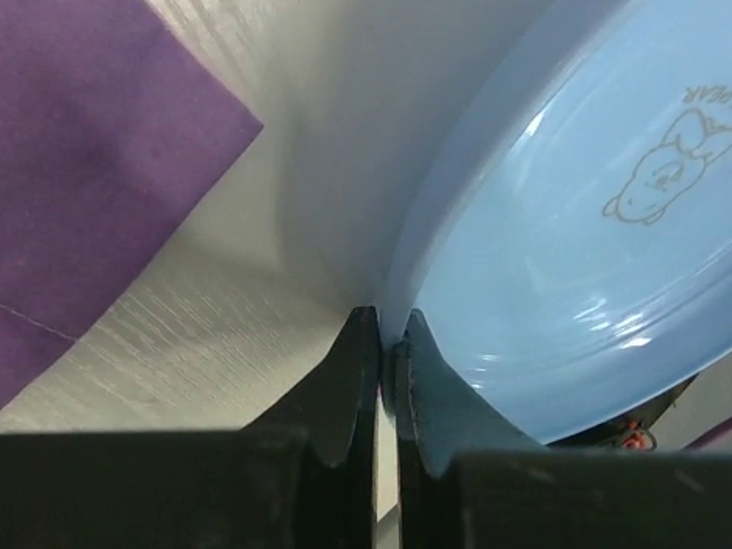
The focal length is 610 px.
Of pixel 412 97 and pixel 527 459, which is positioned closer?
pixel 527 459

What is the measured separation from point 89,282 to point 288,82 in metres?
0.047

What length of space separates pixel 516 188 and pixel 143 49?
91 mm

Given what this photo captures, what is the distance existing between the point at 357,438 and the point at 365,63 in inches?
2.72

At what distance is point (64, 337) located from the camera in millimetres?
104

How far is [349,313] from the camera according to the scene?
5.74 inches

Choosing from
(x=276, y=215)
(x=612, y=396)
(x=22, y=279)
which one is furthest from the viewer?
(x=612, y=396)

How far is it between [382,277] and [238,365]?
0.038m

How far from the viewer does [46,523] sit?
32 millimetres

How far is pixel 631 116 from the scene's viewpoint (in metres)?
0.145

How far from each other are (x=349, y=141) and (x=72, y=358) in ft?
0.213

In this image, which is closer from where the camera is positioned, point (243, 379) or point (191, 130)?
point (191, 130)

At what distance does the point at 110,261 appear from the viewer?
0.329 ft

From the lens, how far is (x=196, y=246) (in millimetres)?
113

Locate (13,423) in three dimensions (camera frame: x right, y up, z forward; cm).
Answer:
(-6.4, -2.7, 11.3)

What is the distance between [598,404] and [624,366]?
0.66 inches

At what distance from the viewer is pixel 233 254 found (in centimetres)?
11.8

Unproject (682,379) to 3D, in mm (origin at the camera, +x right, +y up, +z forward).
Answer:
(117, -39, 224)

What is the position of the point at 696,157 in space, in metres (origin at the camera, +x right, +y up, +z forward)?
(0.095, 0.034, 0.171)

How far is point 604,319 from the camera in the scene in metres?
0.209

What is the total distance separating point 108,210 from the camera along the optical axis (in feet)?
0.312

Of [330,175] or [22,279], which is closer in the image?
[22,279]

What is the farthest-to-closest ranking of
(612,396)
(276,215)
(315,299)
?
1. (612,396)
2. (315,299)
3. (276,215)
